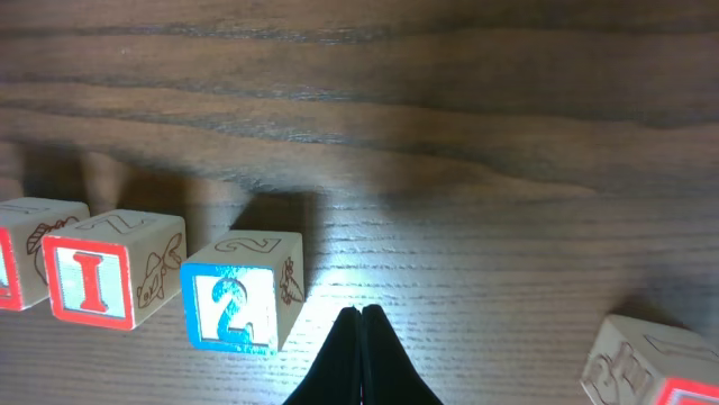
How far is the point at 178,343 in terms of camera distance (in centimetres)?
15.2

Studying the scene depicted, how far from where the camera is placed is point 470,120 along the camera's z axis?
11.5 centimetres

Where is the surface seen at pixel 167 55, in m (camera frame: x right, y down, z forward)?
(-0.064, -0.049, 0.123)

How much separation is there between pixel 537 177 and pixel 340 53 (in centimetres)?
7.4

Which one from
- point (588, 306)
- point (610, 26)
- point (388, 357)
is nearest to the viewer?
point (388, 357)

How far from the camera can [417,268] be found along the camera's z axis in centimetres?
12.9

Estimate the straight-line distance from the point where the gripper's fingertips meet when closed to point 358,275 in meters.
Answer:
0.04

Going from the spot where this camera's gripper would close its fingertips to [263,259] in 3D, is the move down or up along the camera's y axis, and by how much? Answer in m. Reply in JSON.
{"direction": "up", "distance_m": 0.017}

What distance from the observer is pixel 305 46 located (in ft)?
0.38

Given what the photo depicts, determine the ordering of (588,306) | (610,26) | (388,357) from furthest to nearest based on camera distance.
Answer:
(588,306), (610,26), (388,357)

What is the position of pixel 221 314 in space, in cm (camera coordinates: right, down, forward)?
(-4.0, 3.4, 10.9)

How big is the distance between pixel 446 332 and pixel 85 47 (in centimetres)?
16.4

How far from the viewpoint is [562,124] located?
4.38 inches

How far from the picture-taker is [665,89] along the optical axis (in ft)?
0.34

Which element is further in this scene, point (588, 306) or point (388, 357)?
point (588, 306)

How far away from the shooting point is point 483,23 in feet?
0.35

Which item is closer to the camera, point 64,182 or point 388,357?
point 388,357

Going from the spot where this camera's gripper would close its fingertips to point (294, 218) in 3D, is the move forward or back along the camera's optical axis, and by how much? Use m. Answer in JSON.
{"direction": "forward", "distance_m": 0.036}

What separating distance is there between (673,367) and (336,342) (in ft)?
0.31

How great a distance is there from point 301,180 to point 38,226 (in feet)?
0.30

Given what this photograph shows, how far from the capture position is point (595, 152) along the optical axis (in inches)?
4.41

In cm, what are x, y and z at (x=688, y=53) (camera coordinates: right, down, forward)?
(9.4, -4.2, 10.2)

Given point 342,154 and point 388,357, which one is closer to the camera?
point 388,357

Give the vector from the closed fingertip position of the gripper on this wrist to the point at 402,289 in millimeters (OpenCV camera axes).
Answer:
(17, -3, 37)

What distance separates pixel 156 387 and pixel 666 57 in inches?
8.77

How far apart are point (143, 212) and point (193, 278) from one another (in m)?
0.05

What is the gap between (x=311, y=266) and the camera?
0.13 m
